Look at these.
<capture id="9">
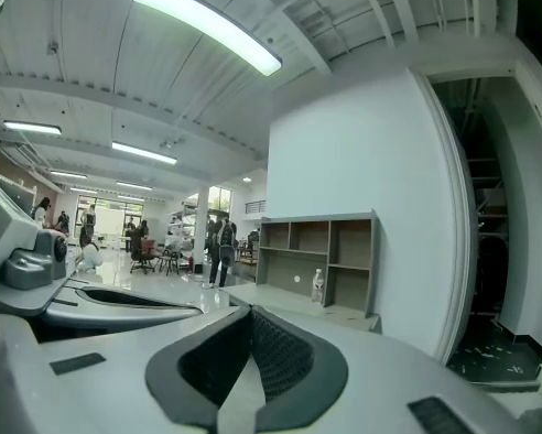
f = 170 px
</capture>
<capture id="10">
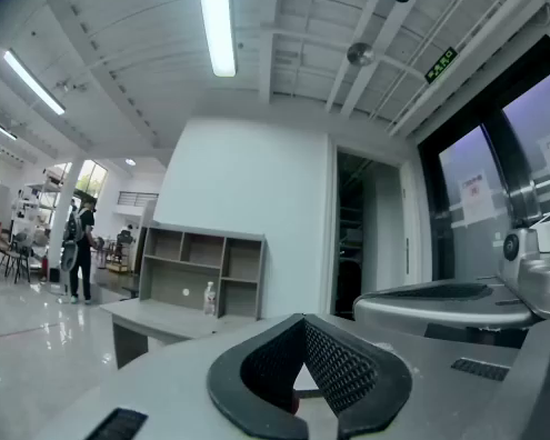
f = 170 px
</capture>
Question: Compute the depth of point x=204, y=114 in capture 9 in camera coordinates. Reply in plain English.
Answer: The distance from the camera to point x=204, y=114 in capture 9 is 2.09 metres.

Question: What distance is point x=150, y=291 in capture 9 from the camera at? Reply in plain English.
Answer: Measured from the camera, point x=150, y=291 in capture 9 is 2.30 metres away.

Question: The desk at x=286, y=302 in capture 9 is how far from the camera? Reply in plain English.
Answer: In camera coordinates, the desk at x=286, y=302 in capture 9 has a depth of 0.99 metres.

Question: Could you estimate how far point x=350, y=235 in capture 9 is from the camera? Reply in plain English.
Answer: The camera's distance to point x=350, y=235 in capture 9 comes out to 1.02 metres.

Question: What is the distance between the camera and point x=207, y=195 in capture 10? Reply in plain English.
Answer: From the lens, point x=207, y=195 in capture 10 is about 1.31 metres away.

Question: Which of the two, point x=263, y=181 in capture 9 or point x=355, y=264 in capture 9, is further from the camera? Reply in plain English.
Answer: Comparing how far point x=263, y=181 in capture 9 and point x=355, y=264 in capture 9 are from the camera, the farther is point x=263, y=181 in capture 9.

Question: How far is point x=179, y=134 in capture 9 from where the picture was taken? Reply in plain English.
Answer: Measured from the camera, point x=179, y=134 in capture 9 is 2.48 metres away.

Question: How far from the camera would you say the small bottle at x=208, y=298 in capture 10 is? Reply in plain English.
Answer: In camera coordinates, the small bottle at x=208, y=298 in capture 10 has a depth of 1.02 metres.

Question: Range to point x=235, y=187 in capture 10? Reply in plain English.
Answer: The range from the camera to point x=235, y=187 in capture 10 is 1.33 metres.

